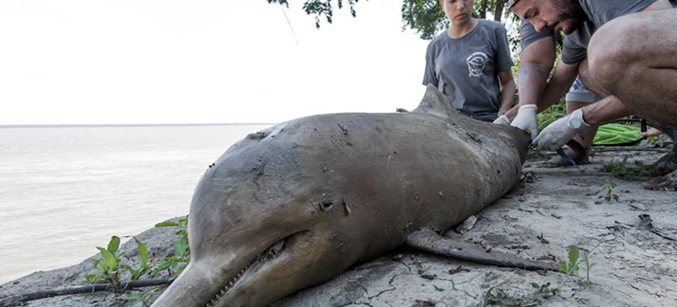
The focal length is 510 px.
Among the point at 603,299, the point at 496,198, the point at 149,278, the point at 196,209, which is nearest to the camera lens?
the point at 603,299

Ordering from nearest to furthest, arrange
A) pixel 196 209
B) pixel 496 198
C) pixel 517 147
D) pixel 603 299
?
pixel 603 299 < pixel 196 209 < pixel 496 198 < pixel 517 147

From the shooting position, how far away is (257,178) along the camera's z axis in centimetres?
199

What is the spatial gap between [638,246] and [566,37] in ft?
7.57

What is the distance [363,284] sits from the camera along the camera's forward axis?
198cm

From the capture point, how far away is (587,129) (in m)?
3.89

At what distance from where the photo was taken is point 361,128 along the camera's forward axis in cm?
241

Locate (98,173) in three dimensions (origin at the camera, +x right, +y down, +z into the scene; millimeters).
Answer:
(-8295, 712, 17939)

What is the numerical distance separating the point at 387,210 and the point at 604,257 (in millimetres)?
926

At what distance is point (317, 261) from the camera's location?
1.96 m

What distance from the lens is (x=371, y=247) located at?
7.12 feet

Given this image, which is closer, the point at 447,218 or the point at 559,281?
the point at 559,281

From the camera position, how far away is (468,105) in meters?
4.91

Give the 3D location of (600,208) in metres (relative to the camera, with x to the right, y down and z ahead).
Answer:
(1.47, 0.31, 2.78)

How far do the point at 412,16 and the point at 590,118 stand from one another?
8945 millimetres

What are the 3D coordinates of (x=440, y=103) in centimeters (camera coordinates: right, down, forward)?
(69, -34, 341)

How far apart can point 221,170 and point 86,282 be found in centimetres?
100

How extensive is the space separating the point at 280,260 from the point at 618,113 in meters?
2.69

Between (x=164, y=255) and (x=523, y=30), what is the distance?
352 cm

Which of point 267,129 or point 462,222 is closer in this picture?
point 267,129

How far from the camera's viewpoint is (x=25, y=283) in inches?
125

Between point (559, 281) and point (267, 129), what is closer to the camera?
point (559, 281)

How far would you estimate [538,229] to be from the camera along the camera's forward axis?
8.23 feet
